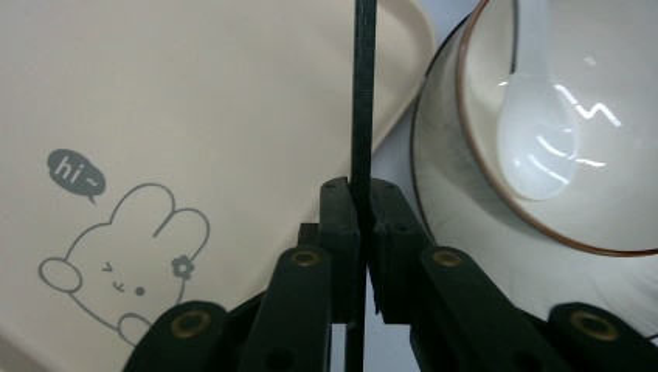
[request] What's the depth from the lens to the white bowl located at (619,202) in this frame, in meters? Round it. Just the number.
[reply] 0.15
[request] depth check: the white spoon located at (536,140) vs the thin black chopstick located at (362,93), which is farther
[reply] white spoon
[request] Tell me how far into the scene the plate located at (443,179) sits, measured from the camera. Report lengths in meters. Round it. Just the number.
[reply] 0.15
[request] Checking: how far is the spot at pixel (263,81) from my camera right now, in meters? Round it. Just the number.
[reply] 0.18
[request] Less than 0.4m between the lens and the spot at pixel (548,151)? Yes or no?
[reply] Yes.
